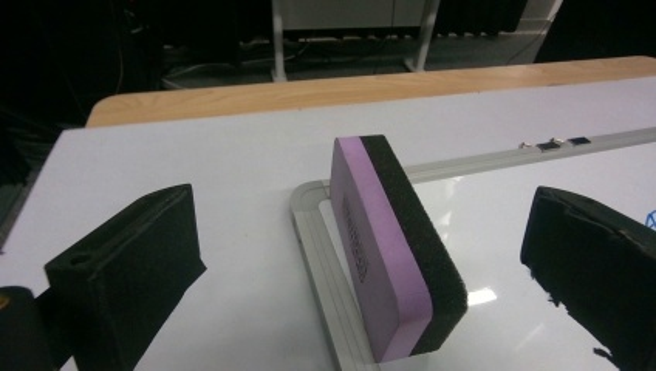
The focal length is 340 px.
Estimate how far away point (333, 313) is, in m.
0.16
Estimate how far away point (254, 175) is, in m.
0.25
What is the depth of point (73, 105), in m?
1.19
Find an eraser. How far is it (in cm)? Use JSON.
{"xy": [409, 286], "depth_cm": 12.1}
